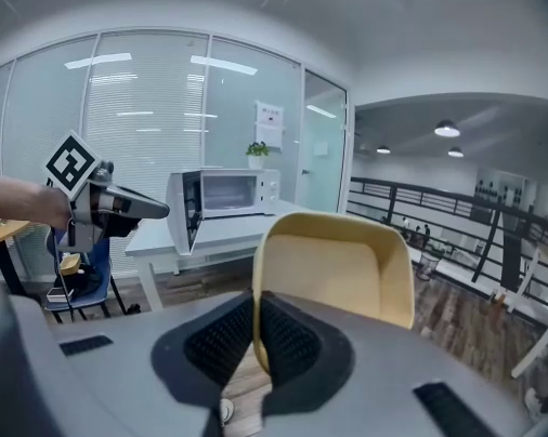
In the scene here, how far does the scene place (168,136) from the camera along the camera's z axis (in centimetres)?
112.7

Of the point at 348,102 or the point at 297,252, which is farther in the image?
the point at 348,102

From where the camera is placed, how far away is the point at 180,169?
1259 millimetres

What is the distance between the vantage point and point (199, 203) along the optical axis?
0.68m

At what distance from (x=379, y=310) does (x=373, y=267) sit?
0.05 metres

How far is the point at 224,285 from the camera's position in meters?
1.39

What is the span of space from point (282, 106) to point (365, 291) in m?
1.92

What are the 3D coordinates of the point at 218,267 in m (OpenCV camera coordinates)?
(-0.577, 0.522, 1.612)

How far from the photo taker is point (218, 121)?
1.30 metres

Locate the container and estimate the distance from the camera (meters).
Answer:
[340, 268], 0.162 meters

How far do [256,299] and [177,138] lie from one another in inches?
60.35

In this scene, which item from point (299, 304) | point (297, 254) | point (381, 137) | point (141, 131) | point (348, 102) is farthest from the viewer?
point (381, 137)

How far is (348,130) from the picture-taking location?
2.20 metres

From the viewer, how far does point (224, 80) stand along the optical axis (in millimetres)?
1197

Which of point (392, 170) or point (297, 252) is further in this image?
point (392, 170)

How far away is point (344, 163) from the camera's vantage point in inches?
92.88

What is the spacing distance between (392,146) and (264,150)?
140.22 inches

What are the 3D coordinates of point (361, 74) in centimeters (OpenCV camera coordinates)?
(143.1, -224.9, 188.7)
